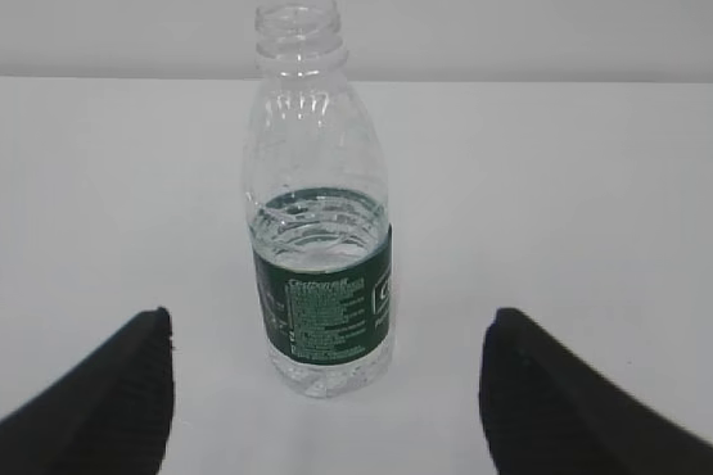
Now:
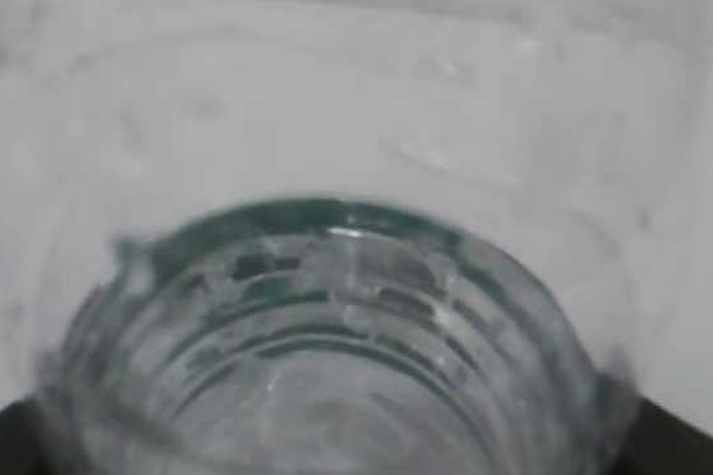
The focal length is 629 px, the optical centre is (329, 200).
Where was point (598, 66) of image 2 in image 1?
[471, 103]
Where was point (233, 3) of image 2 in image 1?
[241, 86]
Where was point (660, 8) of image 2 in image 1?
[512, 60]
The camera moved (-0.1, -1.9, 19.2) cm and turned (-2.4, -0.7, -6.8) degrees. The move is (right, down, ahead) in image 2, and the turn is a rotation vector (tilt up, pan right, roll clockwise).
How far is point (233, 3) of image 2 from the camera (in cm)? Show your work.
Same point in image 1: (241, 86)
Lens distortion: small
Without the rotation = (241, 86) rotated by (2.4, 0.7, 6.8) degrees = (264, 50)
Disparity in y = 50 - 3 = 47 px
Pixels from centre = 50 - 200 = -150 px
Depth = (focal length · move down - pixels from centre · move ahead) / disparity = (629 · (-1.9) - (-150) · 19.2) / 47 = (-1195.1 - (-2880)) / 47 = 1684.9 / 47 = 35.8 cm
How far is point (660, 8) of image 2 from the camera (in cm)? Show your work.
Same point in image 1: (512, 60)
Lens distortion: small
Without the rotation = (512, 60) rotated by (2.4, 0.7, 6.8) degrees = (539, 55)
Disparity in x = 539 - 660 = -121 px
Pixels from centre = 539 - 329 = 210 px
Depth = (focal length · move right - pixels from centre · move ahead) / disparity = (629 · (-0.1) - 210 · 19.2) / (-121) = (-62.9 - 4032) / (-121) = -4094.9 / (-121) = 33.8 cm
